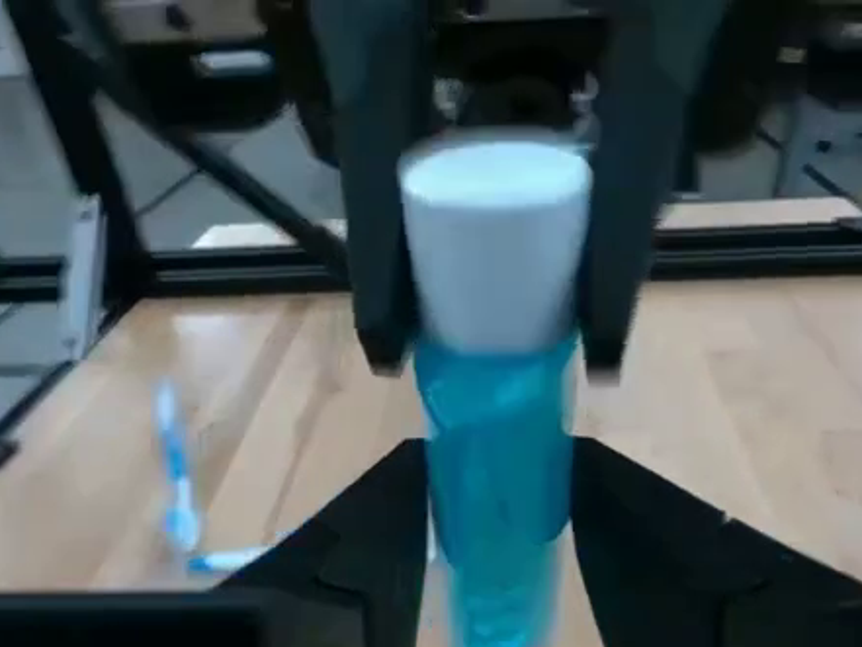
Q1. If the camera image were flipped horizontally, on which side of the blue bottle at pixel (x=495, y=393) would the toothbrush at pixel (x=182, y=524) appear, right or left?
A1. right

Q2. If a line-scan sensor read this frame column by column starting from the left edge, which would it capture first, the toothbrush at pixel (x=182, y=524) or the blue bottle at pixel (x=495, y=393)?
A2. the toothbrush

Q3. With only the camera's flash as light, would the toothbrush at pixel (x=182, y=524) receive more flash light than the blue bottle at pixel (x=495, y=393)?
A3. no

